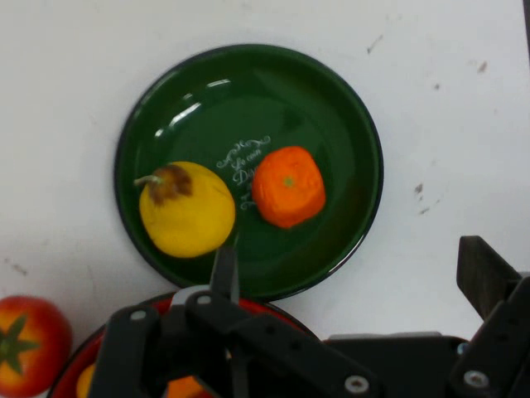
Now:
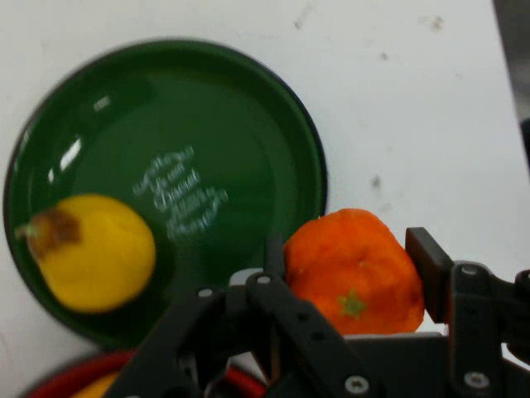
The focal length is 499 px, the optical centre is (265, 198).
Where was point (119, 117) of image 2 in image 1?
[212, 103]
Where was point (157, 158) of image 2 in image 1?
[240, 142]
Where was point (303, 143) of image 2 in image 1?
[366, 146]
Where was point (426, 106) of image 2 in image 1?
[467, 132]
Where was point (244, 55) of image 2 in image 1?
[326, 69]
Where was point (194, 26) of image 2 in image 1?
[283, 38]
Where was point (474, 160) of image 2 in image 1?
[501, 181]
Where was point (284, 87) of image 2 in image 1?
[356, 99]
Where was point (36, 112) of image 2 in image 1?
[149, 89]
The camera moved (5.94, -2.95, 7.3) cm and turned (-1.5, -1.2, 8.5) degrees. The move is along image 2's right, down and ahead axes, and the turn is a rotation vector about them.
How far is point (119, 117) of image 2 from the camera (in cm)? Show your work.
Same point in image 1: (212, 103)
Lens distortion: small
With the camera's turn undone = (212, 103) rotated by (1.5, 1.2, -8.5) degrees = (208, 98)
Parallax in x = 208 - 119 = 89 px
Pixels from centre = 208 - 265 = -57 px
Depth = (focal length · move right - pixels from centre · move ahead) / parallax = (499 · 5.94 - (-57) · 7.3) / 89 = (2964.06 - (-416.1)) / 89 = 3380.16 / 89 = 38.0 cm
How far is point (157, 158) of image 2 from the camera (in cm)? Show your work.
Same point in image 1: (240, 142)
Lens distortion: small
With the camera's turn undone = (240, 142) rotated by (1.5, 1.2, -8.5) degrees = (241, 132)
Parallax in x = 241 - 157 = 84 px
Pixels from centre = 241 - 265 = -24 px
Depth = (focal length · move right - pixels from centre · move ahead) / parallax = (499 · 5.94 - (-24) · 7.3) / 84 = (2964.06 - (-175.2)) / 84 = 3139.26 / 84 = 37.4 cm
